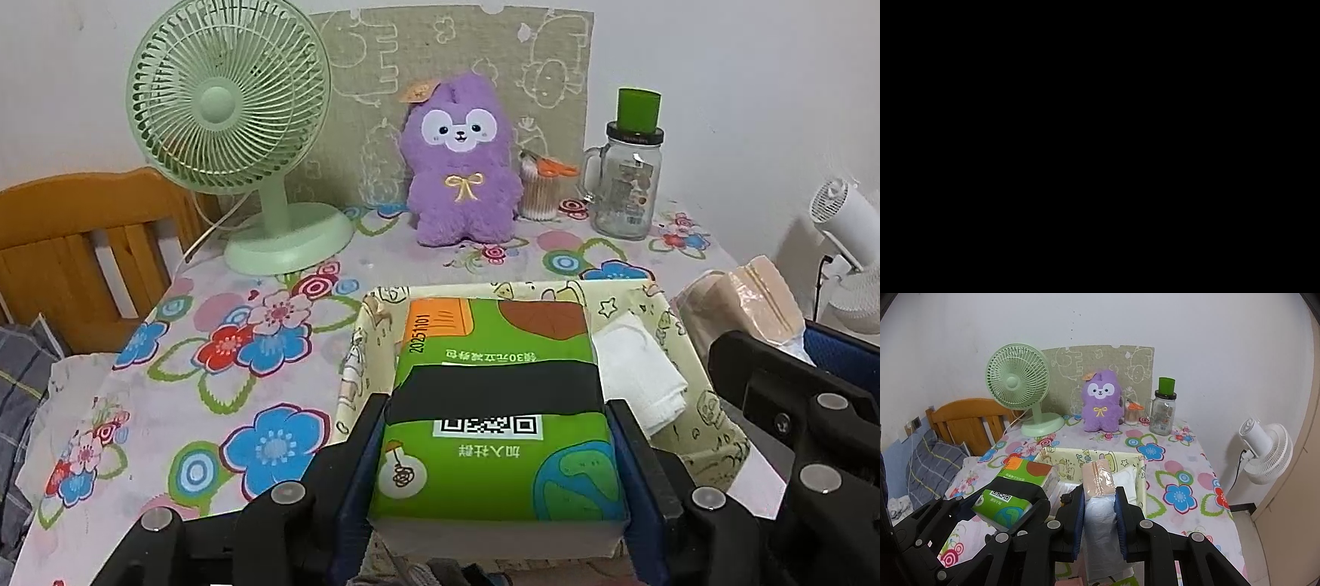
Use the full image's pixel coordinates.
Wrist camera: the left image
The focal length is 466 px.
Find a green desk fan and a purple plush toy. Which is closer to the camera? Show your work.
Green desk fan: at (233, 121), depth ≈ 35.7 cm
Purple plush toy: at (463, 166), depth ≈ 52.1 cm
Comparison: 35.7 < 52.1
Closer to the camera: green desk fan
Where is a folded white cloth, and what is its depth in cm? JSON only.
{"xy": [641, 369], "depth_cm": 25.5}
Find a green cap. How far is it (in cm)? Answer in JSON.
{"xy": [640, 111], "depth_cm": 49.3}
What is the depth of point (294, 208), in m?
0.596
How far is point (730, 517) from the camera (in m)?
0.065
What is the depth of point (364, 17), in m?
0.514
